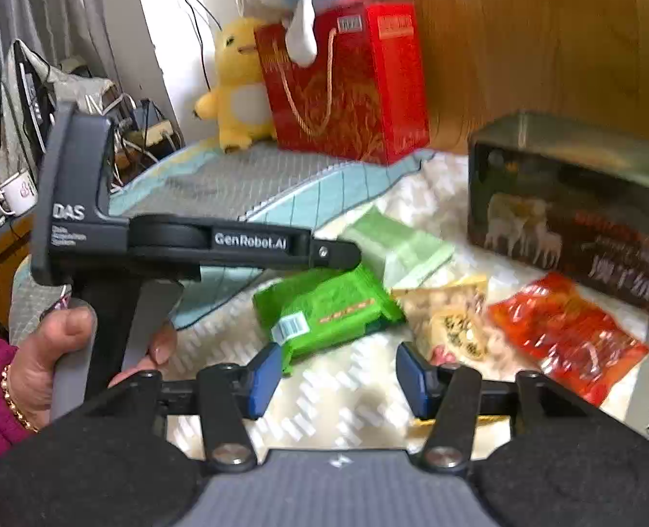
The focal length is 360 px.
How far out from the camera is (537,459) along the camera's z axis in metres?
0.048

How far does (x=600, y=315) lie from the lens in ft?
0.549

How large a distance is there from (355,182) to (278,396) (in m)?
0.260

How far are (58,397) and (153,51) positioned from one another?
0.778 m

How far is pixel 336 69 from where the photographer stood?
38.3 centimetres

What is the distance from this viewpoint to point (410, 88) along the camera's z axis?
400 mm

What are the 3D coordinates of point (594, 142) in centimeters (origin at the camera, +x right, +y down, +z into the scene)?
(20.1, -9.1, 20.3)

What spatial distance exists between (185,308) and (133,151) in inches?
24.68

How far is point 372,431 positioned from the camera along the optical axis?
0.534 ft

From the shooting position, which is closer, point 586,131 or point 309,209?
point 586,131

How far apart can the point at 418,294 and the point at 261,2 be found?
42.3 cm

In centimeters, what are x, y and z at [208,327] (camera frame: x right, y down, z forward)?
(-8.3, 4.5, 24.5)

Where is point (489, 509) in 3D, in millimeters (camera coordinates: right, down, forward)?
(24, 37, 41)

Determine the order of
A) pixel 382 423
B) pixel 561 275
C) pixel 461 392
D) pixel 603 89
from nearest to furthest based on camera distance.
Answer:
pixel 461 392 → pixel 382 423 → pixel 561 275 → pixel 603 89

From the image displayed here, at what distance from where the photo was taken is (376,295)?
0.712 ft

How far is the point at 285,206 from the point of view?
14.22 inches

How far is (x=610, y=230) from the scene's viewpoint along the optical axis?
17.0 cm

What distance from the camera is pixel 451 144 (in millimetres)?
450

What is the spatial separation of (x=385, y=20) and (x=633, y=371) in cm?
39.9

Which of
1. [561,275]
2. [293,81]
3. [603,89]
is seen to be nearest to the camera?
[561,275]

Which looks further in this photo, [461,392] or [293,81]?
[293,81]

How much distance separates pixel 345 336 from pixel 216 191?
30.3 centimetres

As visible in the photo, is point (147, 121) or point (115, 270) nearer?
point (115, 270)
